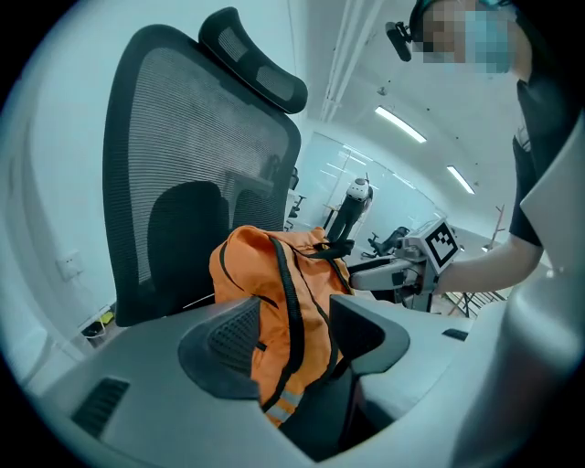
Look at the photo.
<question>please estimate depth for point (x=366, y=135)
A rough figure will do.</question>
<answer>Point (x=366, y=135) sits about 292 cm away.</answer>
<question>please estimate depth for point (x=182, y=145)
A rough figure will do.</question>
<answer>Point (x=182, y=145) sits about 18 cm away.</answer>
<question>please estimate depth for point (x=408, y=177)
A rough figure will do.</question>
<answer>Point (x=408, y=177) sits about 314 cm away.</answer>
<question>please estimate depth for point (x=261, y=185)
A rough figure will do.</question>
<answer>Point (x=261, y=185) sits about 37 cm away.</answer>
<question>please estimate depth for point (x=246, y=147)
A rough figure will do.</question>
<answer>Point (x=246, y=147) sits about 29 cm away.</answer>
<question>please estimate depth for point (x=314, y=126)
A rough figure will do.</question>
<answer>Point (x=314, y=126) sits about 298 cm away.</answer>
